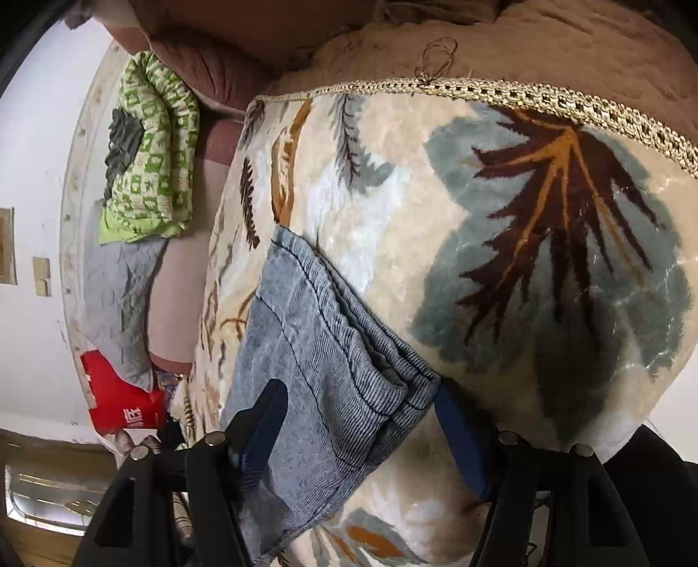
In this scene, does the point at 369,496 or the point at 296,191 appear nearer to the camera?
the point at 369,496

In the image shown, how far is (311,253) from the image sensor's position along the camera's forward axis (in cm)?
18.7

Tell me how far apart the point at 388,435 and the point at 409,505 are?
0.148 ft

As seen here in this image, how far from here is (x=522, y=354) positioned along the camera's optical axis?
86 mm

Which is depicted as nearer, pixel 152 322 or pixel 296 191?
pixel 296 191

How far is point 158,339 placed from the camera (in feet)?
2.344

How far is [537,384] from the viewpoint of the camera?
0.260 ft

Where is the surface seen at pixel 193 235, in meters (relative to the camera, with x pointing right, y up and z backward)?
(-0.389, 0.129, -0.618)

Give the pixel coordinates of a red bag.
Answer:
[118, 402]

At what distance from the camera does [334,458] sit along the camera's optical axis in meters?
0.147

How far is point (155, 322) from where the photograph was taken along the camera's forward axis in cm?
68.7

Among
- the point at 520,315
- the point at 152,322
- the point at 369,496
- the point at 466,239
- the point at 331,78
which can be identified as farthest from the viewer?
the point at 152,322

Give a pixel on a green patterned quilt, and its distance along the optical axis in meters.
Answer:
(147, 148), 0.427 meters

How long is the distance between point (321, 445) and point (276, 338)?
0.093 meters

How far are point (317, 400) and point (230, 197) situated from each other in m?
0.460

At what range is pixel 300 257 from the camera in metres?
0.194

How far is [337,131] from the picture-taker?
0.207 meters

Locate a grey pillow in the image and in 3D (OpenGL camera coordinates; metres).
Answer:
(120, 298), at (-0.644, -0.022, -0.592)

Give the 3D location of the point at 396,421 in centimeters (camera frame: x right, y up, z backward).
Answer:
(2.3, -6.6, -12.1)

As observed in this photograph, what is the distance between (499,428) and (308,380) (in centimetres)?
12.2
